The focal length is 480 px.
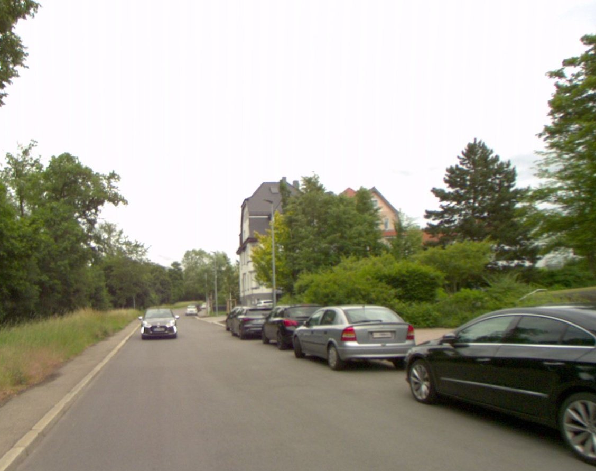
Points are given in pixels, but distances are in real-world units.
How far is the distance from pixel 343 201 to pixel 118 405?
110 ft

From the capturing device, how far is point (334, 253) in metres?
39.0

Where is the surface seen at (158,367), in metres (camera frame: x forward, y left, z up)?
(12.46, 3.75, -3.56)

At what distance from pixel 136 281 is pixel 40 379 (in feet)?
226

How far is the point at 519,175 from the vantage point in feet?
146

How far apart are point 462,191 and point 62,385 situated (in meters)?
41.9

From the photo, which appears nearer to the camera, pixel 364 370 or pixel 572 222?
pixel 364 370

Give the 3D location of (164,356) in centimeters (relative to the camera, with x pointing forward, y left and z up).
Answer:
(1549, 444, -401)

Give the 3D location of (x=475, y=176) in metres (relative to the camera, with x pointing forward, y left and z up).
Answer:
(43.74, -12.66, 4.18)

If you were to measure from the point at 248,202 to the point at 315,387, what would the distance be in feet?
177

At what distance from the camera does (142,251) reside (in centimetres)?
7587

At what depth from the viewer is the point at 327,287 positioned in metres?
24.2

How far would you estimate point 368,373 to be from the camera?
11.5 meters

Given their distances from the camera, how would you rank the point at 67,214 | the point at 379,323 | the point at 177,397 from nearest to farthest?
the point at 177,397 → the point at 379,323 → the point at 67,214

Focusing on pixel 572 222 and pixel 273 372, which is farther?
pixel 572 222

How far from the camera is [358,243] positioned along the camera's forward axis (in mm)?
38241

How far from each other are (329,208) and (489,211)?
11612 millimetres

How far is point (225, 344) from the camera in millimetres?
19378

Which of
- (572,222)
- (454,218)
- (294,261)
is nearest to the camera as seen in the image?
(572,222)

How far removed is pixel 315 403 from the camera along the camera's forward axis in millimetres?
8051

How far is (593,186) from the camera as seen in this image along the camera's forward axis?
17.7m

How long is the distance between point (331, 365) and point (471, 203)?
37.2 meters

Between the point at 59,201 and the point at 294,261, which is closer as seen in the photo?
the point at 294,261
